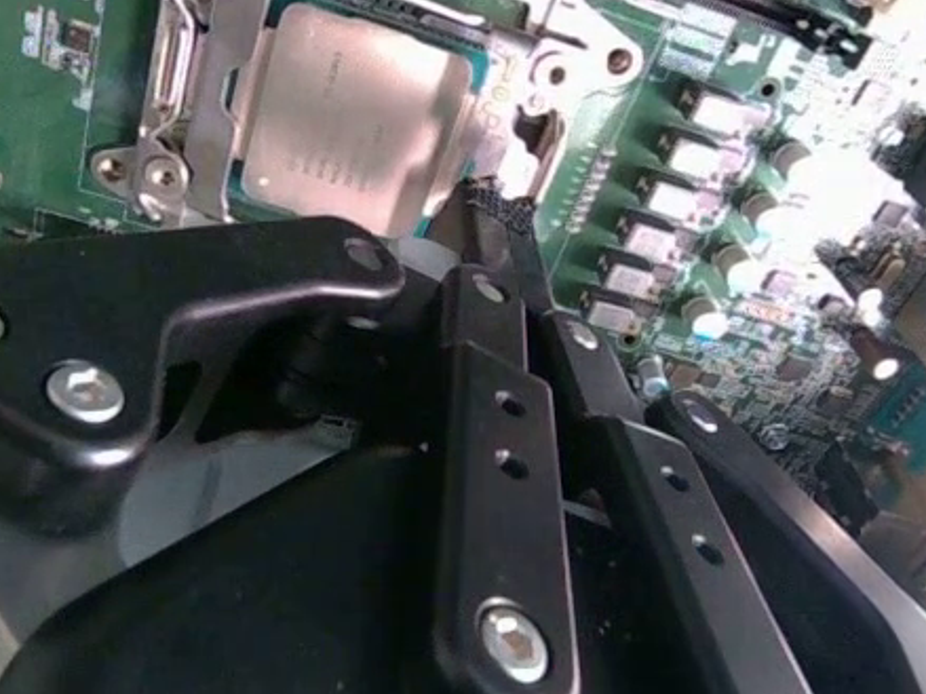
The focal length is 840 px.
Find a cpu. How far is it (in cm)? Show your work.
Position in the image: (346, 106)
Edges: (254, 95), (459, 151)
Span in the image = sqrt((459 - 254)^2 + (151 - 95)^2) = 213 px
Actual span ≈ 4.2 cm
Distance = focal length * actual span / span in the image = 840 * 4.2 / 213 = 16.6 cm
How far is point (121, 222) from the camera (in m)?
0.189
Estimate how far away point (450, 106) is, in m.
0.165
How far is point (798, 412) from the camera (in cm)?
21.6
